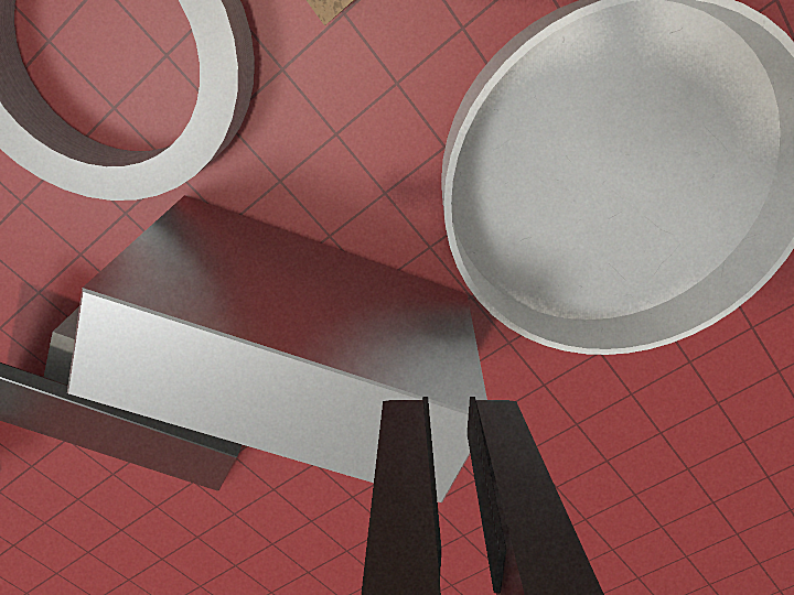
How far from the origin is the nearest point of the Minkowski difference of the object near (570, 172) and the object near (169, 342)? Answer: 0.009 m
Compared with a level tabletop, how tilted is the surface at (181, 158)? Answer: 0 degrees
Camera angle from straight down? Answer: 27 degrees
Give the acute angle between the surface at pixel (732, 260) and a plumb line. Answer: 3 degrees
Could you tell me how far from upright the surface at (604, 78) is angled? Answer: 90 degrees
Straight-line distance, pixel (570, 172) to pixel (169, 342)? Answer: 0.163 m
